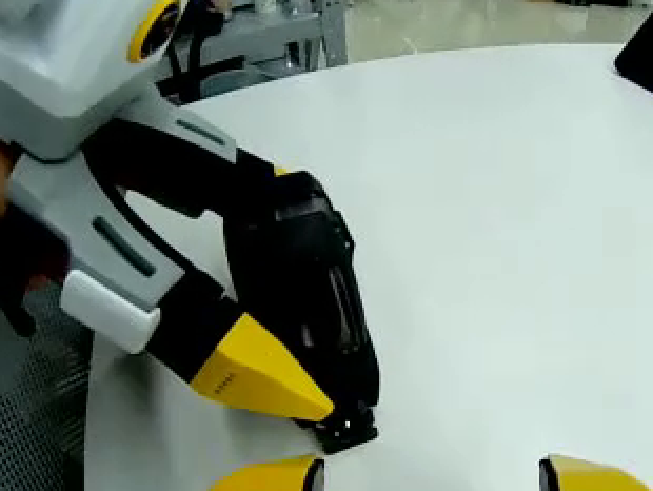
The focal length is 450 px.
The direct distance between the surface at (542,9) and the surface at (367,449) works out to 4.28 meters.
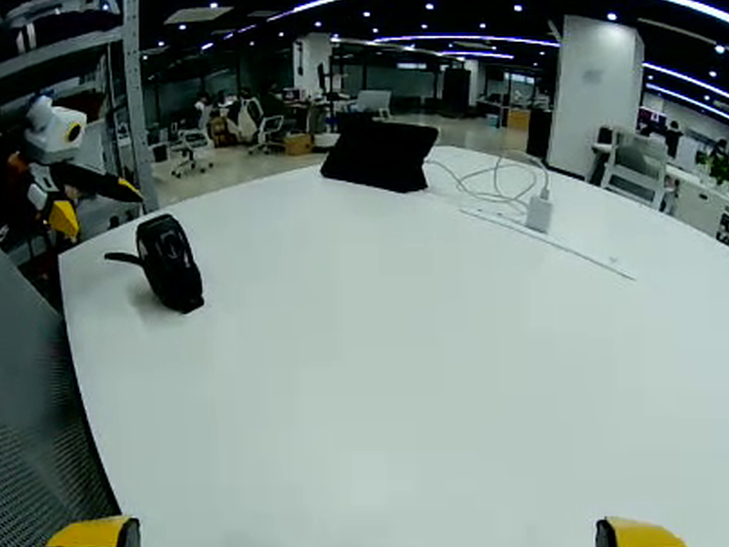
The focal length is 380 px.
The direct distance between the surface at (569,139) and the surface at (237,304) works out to 5.96 meters.
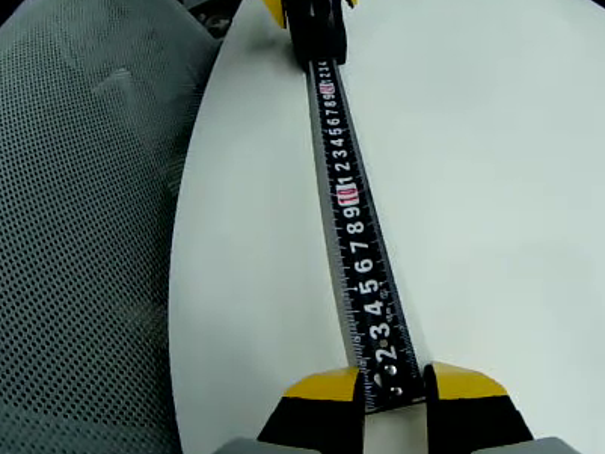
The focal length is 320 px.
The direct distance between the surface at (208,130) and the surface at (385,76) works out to 0.15 meters.
